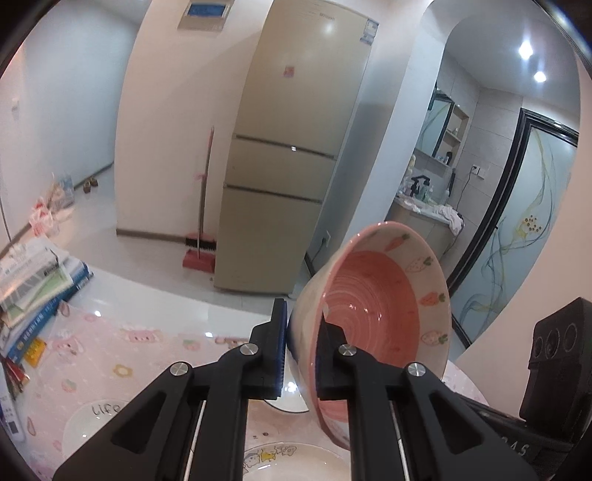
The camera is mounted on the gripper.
depth at the spot at x=476, y=261:
1571 mm
depth at the spot at x=288, y=163:
1024 mm
depth at the spot at x=418, y=295:
138 mm
depth at the spot at x=272, y=166:
1020 mm
depth at the spot at x=211, y=204:
1481 mm
depth at the spot at x=282, y=292:
1486 mm
